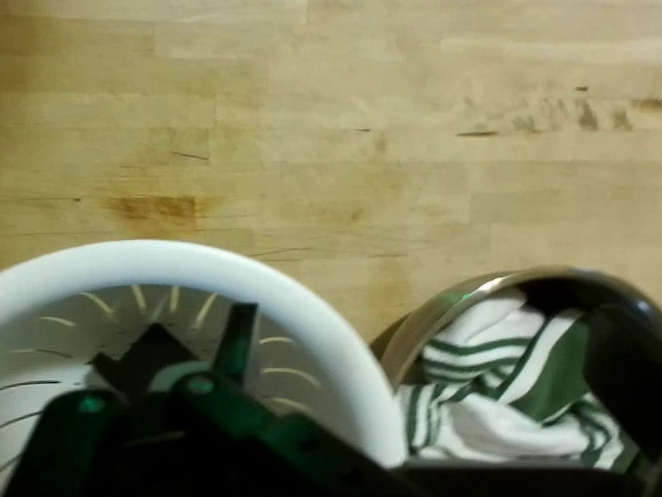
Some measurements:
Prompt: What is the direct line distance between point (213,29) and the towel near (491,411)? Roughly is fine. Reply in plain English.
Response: Point (213,29) and the towel near (491,411) sit about 31 cm from each other.

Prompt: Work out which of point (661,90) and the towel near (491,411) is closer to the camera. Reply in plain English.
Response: For point (661,90) versus the towel near (491,411), closer to the camera is the towel near (491,411).

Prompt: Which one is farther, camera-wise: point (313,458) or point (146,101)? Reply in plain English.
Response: Of point (313,458) and point (146,101), the more distant from the viewpoint is point (146,101).

